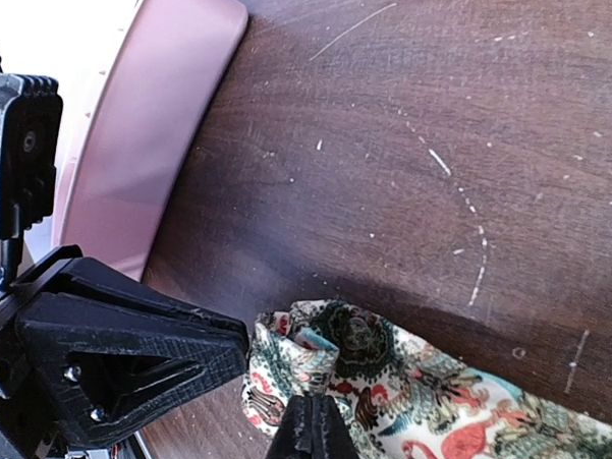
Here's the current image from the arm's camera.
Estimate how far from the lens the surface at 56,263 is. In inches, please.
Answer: 4.8 in
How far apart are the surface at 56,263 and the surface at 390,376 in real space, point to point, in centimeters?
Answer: 13.7 cm
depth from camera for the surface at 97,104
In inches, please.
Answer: 7.4 in
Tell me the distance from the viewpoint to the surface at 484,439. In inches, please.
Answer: 2.8 in
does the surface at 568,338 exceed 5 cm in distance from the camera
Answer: yes
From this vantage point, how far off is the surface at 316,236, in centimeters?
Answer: 14.6 cm
